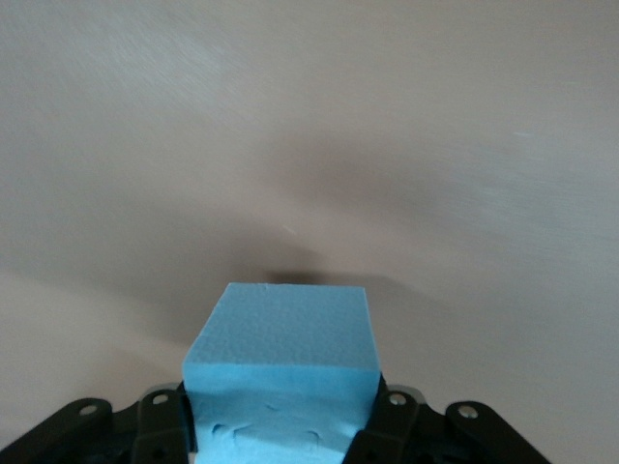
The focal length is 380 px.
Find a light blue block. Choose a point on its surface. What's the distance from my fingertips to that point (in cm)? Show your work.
Where the fingertips would meet: pixel (289, 377), depth ≈ 16.4 cm
Light blue block: pixel (282, 369), depth ≈ 11.2 cm
Forward = object depth - fingertip depth = 11.2 - 16.4 = -5.2 cm
Right of the fingertips ≈ 0.1 cm
Down from the fingertips ≈ -2.2 cm
Total distance = √(forward² + right² + down²) = √((-5.2)² + 0.1² + (-2.2)²) = 5.6 cm
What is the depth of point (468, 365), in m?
0.209
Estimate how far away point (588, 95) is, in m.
0.167
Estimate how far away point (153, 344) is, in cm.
20.8
